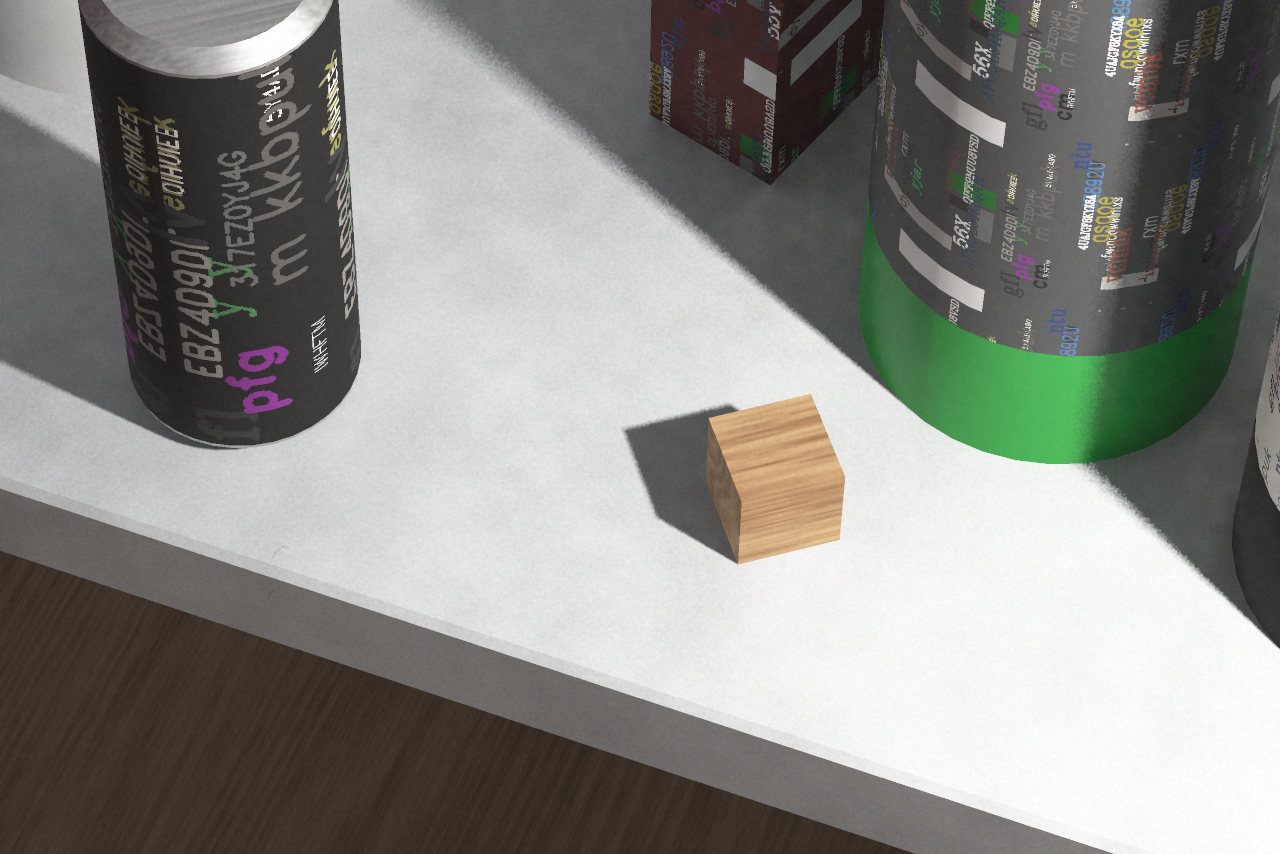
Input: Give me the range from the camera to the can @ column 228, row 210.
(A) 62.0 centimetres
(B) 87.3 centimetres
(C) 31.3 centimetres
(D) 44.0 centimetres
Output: B
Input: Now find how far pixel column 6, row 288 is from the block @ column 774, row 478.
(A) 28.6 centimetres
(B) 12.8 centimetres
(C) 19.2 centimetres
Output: C
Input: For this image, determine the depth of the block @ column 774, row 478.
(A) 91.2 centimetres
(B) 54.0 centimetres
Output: A
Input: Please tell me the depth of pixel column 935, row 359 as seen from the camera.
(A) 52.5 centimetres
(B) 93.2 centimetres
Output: B
